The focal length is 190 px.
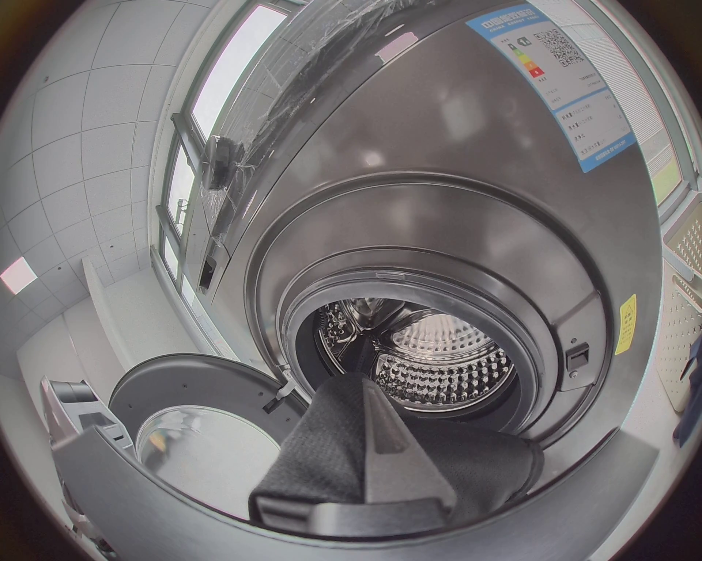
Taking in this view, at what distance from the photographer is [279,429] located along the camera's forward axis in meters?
0.264

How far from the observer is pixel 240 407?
0.809 feet

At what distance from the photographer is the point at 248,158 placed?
0.131 m

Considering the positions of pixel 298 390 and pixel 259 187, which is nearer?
pixel 259 187

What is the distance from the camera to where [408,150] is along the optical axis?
3.53 inches

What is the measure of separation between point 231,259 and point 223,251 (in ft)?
0.054

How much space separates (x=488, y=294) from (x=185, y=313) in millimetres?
3770

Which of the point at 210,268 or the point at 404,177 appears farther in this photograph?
the point at 210,268

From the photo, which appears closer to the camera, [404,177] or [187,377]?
[404,177]

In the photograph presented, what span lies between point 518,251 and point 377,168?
10.0 centimetres

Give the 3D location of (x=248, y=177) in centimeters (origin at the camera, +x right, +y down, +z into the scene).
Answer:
(-9.1, -9.1, 14.3)

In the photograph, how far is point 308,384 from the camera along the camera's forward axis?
0.920ft

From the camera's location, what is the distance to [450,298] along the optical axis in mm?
121

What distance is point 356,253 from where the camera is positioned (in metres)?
0.148

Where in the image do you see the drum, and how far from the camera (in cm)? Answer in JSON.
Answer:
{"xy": [439, 358], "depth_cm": 49.3}

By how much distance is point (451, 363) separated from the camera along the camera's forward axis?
0.460 meters

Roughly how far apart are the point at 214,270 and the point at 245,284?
79 mm

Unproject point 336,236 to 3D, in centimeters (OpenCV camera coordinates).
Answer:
(-1.2, -3.4, 14.9)

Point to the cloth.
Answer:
(322, 445)
